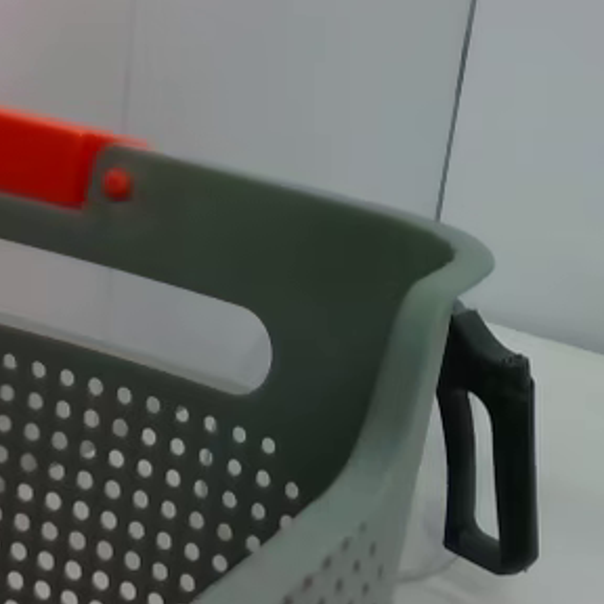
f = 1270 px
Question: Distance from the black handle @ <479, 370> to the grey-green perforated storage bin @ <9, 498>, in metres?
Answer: around 0.188 metres

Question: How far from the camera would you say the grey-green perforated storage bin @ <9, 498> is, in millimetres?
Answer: around 397 millimetres

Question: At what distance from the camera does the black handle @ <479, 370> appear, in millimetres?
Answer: around 507 millimetres

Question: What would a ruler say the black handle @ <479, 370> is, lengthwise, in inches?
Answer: around 4.0 inches

